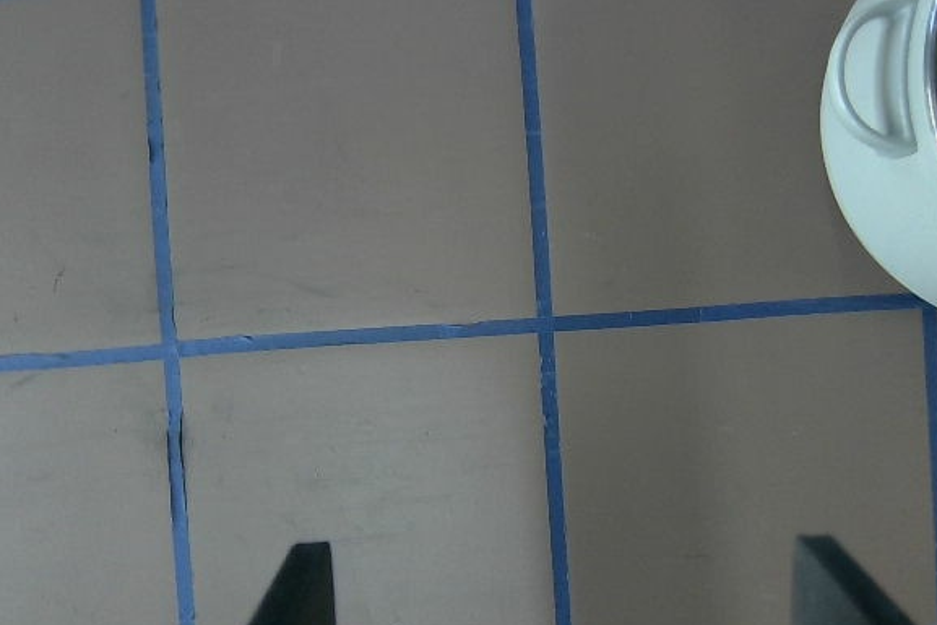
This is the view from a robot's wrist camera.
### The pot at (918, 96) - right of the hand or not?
yes

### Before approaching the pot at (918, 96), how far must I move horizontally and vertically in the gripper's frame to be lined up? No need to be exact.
right by 18 centimeters, up by 12 centimeters

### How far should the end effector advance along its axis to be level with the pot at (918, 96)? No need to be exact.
around 19 centimeters

